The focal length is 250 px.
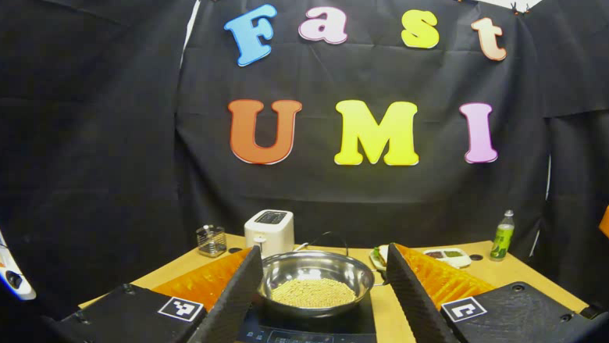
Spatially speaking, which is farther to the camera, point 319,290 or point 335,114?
point 335,114

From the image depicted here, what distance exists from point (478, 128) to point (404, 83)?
1.286 ft

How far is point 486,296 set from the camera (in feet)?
0.21

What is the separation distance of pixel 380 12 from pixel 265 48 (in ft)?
1.96

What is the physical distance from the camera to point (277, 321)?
40.9 centimetres

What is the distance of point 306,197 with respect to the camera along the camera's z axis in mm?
997

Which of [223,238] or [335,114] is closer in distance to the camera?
[223,238]

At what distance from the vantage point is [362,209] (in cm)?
96.5

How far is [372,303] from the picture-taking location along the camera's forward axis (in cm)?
49.4

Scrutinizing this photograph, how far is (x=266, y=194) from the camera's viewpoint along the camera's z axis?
3.318 ft

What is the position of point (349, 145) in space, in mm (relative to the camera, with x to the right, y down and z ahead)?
(177, -114, 970)

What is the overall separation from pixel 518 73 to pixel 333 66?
91.7cm

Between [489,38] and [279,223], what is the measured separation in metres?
1.32

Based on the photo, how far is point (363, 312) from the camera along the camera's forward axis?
0.43m

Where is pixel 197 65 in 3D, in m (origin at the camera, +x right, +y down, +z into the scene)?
(-0.530, -0.551, 1.014)

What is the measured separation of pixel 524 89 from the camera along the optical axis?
0.77 metres

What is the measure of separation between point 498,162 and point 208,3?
5.666ft

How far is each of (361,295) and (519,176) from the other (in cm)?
94.6

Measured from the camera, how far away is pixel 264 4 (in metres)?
0.99

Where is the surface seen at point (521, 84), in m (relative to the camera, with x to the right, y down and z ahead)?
(1.022, -0.432, 0.777)

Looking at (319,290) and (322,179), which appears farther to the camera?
(322,179)
